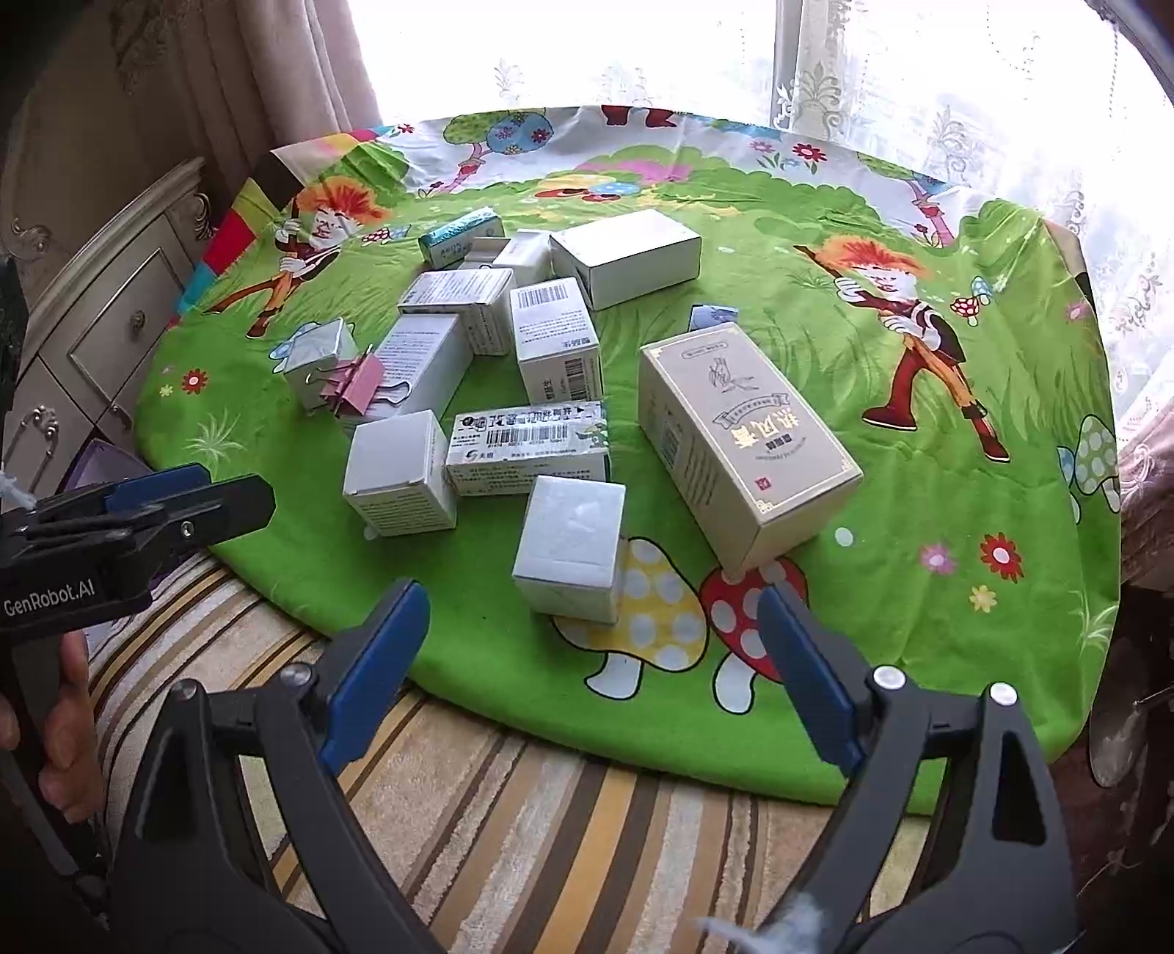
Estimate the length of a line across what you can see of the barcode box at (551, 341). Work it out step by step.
Real span ≈ 4.0 cm
Opposite edges: (515, 346), (597, 337)
Span in the image = √((597 − 515)² + (346 − 337)²) = 82 px
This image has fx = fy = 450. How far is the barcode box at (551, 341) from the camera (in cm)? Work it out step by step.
Distance from the camera = focal length × real span / span in the image = 450 × 4.0 / 82 = 22.0 cm
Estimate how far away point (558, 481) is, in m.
0.162
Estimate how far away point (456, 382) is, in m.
0.254
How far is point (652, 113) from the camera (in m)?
0.477
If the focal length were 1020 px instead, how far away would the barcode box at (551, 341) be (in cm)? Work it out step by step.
Distance from the camera = focal length × real span / span in the image = 1020 × 4.0 / 82 = 49.8 cm
